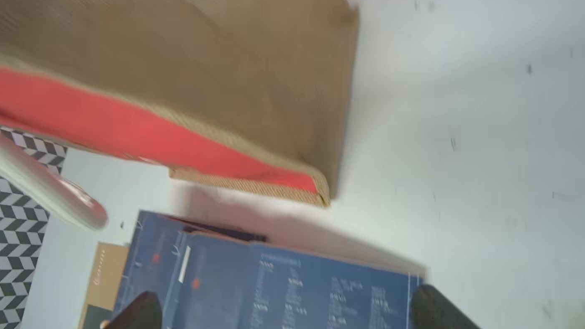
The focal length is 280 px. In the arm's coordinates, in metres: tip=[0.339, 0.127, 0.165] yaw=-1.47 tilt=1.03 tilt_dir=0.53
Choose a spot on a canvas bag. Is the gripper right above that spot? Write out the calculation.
Canvas bag: pixel (134, 20)
Spot straight below the gripper: (363, 292)
Error right in the image ≈ -0.048 m
Error up in the image ≈ 0.112 m
Image right, in the arm's axes = (cos(yaw), sin(yaw)) = (cos(-1.47), sin(-1.47)) = (0.101, -0.995)
Image up, in the arm's axes = (-sin(yaw), cos(yaw)) = (0.995, 0.101)
Move = error right × image right + error up × image up = -0.048 × (0.101, -0.995) + 0.112 × (0.995, 0.101) = (0.107, 0.059) m
Goal = tip + move = (0.339, 0.127) + (0.107, 0.059) = (0.446, 0.186) m
Distance to move = √(0.107² + 0.059²) = 0.122 m
Lined up (within 0.02 m)? 0.122 ≥ 0.02, so no
